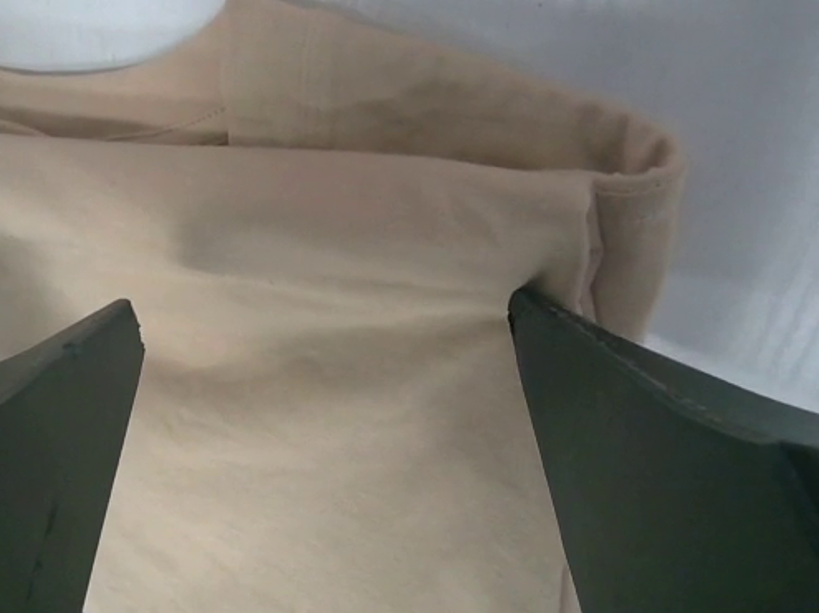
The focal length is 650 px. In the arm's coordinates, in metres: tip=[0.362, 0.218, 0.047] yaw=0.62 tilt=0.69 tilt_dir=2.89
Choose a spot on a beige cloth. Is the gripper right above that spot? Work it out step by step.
Beige cloth: at (333, 463)
Going straight down, the gripper lands at: (362, 278)
Gap right in the picture ~ -0.016 m
Gap up in the picture ~ -0.076 m
Picture right, in the arm's axes = (cos(yaw), sin(yaw)) = (cos(0.62), sin(0.62)) = (0.814, 0.581)
Picture up, in the arm's axes = (-sin(yaw), cos(yaw)) = (-0.581, 0.814)
Move = gap right * picture right + gap up * picture up = -0.016 * (0.814, 0.581) + (-0.076) * (-0.581, 0.814) = (0.031, -0.071) m
Target = tip + move = (0.362, 0.218) + (0.031, -0.071) = (0.393, 0.147) m
Distance to move = sqrt(0.031**2 + (-0.071)**2) = 0.077 m
Lined up (within 0.02 m)? 0.077 >= 0.02, so no
